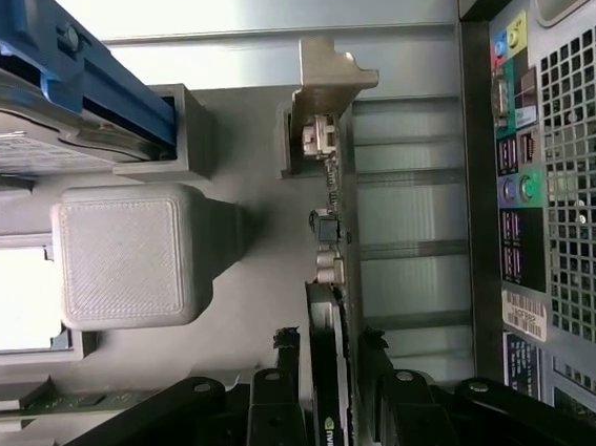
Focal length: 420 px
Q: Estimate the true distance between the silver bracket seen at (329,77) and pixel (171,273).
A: That's roughly 5.9 cm.
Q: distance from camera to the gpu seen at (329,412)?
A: 13.7 cm.
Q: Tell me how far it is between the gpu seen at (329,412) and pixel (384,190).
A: I'd say 12.5 cm.
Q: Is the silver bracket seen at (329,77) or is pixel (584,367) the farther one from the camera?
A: Pixel (584,367) lies farther out.
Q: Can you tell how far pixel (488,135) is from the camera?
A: 20.7 cm from the camera.
